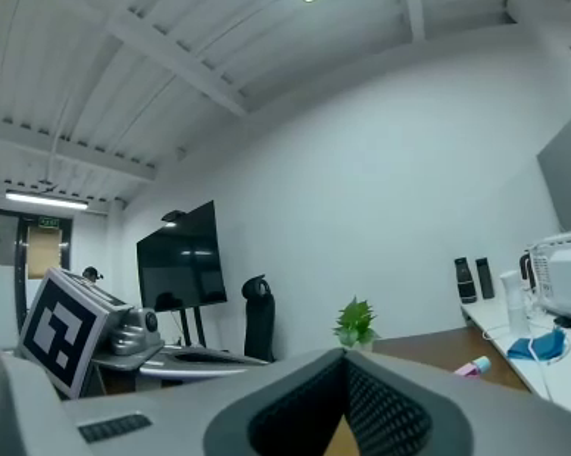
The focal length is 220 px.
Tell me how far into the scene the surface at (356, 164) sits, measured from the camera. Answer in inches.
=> Its depth is about 53.5 in.
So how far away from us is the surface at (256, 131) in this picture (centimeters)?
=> 193.0 cm from the camera.
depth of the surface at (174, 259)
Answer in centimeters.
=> Roughly 172.7 cm.
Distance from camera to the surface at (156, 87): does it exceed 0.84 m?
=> Yep.
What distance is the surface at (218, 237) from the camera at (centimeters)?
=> The camera is 203.9 cm from the surface at (218, 237).
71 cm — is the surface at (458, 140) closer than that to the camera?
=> Nope.
